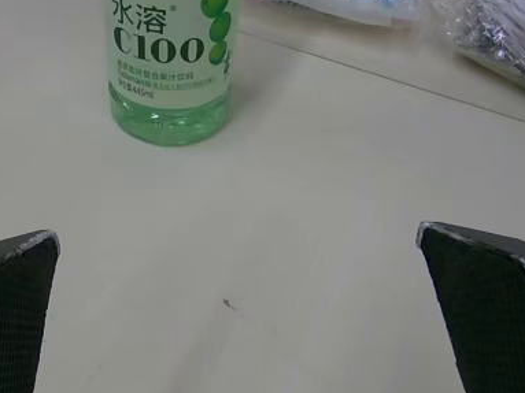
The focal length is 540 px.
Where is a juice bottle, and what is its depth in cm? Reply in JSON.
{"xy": [169, 14], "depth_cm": 21.5}
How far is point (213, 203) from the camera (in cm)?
23.8
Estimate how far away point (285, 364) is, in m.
0.184
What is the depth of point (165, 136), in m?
0.260
